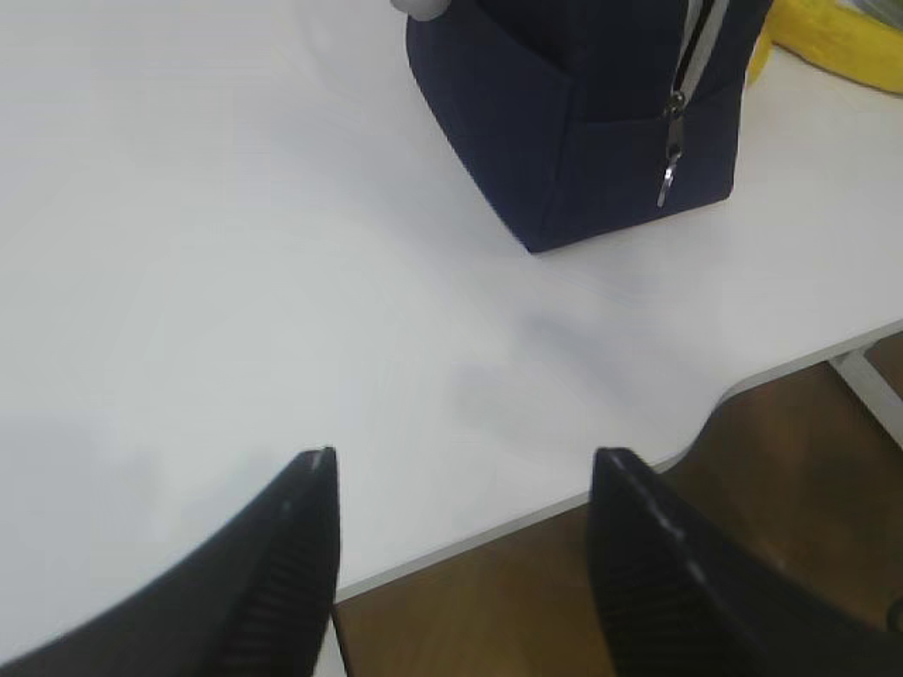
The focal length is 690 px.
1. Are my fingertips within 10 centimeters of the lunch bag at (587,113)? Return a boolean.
false
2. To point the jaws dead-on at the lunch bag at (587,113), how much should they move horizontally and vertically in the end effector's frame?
right: 6.3 centimeters; up: 4.3 centimeters
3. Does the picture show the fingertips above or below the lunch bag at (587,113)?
below
